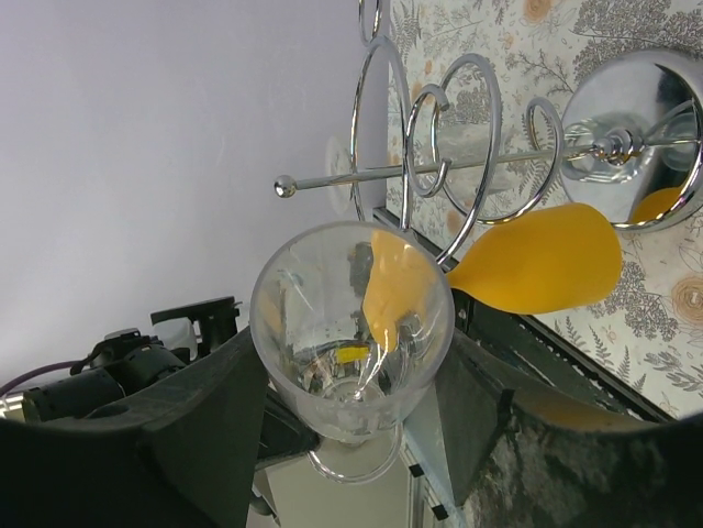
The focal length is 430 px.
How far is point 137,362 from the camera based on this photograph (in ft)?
1.212

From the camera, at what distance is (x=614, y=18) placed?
14.28 inches

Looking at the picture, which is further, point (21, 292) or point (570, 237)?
point (21, 292)

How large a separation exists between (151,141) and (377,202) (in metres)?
0.473

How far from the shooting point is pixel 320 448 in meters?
0.296

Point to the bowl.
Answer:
(346, 319)

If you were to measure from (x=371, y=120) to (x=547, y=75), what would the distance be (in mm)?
492

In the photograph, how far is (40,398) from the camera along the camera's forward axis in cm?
30.7

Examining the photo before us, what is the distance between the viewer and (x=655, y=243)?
361 mm

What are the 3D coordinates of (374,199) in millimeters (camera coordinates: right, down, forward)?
(42, -156, 971)

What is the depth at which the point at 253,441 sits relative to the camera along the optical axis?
113 millimetres

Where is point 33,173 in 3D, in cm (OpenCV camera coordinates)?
(-55.3, -16.4, 73.0)

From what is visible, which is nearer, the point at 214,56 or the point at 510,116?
the point at 510,116

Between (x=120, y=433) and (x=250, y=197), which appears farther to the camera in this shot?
(x=250, y=197)

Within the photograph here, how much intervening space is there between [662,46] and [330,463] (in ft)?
1.317

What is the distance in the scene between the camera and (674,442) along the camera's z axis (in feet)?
0.125

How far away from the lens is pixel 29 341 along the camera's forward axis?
84.5 centimetres

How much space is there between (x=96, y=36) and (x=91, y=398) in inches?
24.99
